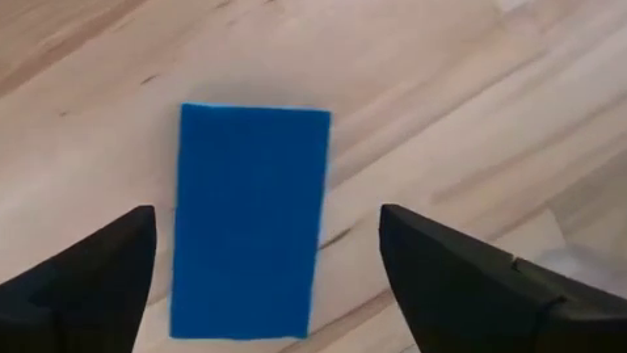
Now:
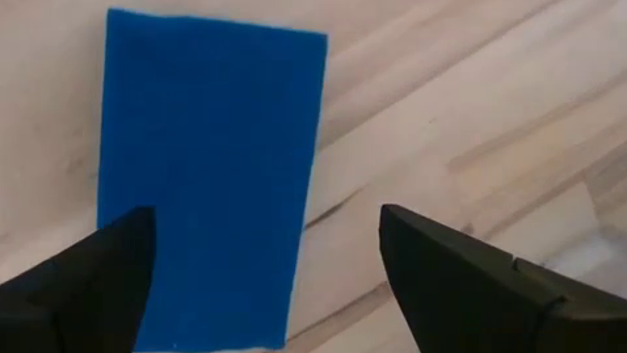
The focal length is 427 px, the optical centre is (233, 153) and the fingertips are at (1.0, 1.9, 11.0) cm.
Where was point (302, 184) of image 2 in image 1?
[317, 216]
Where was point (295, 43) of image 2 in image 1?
[307, 119]
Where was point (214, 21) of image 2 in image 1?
[253, 108]
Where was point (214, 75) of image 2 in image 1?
[253, 146]
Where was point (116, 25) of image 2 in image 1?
[187, 114]
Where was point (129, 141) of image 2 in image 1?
[195, 191]
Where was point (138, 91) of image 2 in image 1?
[201, 158]
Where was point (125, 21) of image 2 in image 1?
[193, 111]
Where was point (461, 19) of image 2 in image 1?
[434, 90]
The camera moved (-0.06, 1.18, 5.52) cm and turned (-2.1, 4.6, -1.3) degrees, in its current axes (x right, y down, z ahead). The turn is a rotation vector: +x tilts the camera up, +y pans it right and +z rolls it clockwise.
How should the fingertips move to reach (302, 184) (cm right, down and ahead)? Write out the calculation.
Same point in image 1: (317, 216)
Lens distortion: small
Without the rotation = (317, 216) rotated by (2.1, -4.6, 1.3) degrees = (280, 201)
Shift in x = 280 - 302 = -22 px
Pixels from centre = 280 - 233 = 47 px
Depth = (focal length * move right - pixels from centre * move ahead) / shift = (427 * (-0.06) - 47 * 5.52) / (-22) = (-25.62 - 259.44) / (-22) = -285.06 / (-22) = 13.0 cm
Right of the camera = (x - centre x) * depth / focal length = (302 - 233) * 13.0 / 427 = 2.1 cm
Down from the camera = (y - centre y) * depth / focal length = (184 - 153) * 13.0 / 427 = 0.9 cm
Offset = (right, down, depth) - fingertips = (2.1, 0.9, 13.0) - (1.0, 1.9, 11.0) = (1.1, -1.0, 2.0) cm
Between the fingers? no
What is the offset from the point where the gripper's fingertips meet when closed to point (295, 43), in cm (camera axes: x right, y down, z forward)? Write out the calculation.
Same point in image 1: (307, 119)
Lens distortion: small
Without the rotation = (307, 119) rotated by (2.1, -4.6, 1.3) degrees = (273, 105)
Shift in y = 105 - 43 = 62 px
Pixels from centre = 105 - 153 = -48 px
Depth = (focal length * move down - pixels from centre * move ahead) / shift = (427 * 1.18 - (-48) * 5.52) / 62 = (503.86 - (-264.96)) / 62 = 768.82 / 62 = 12.4 cm
Right of the camera = (x - centre x) * depth / focal length = (295 - 233) * 12.4 / 427 = 1.8 cm
Down from the camera = (y - centre y) * depth / focal length = (43 - 153) * 12.4 / 427 = -3.2 cm
Offset = (right, down, depth) - fingertips = (1.8, -3.2, 12.4) - (1.0, 1.9, 11.0) = (0.8, -5.1, 1.4) cm
Between the fingers? no
